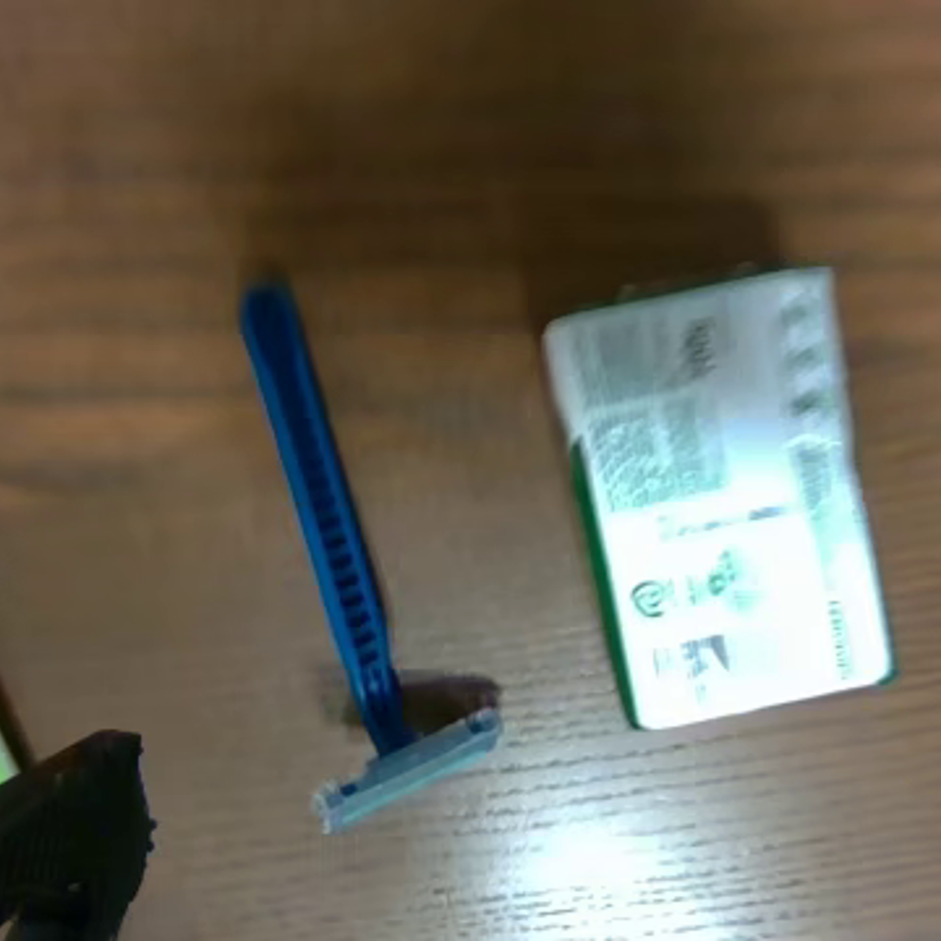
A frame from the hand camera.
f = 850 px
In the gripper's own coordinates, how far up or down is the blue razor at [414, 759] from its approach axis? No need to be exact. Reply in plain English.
You'd move 0.06 m down.

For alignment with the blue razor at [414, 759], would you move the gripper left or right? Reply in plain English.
left

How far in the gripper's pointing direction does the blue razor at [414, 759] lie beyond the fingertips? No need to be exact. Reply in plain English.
Around 0.06 m forward.

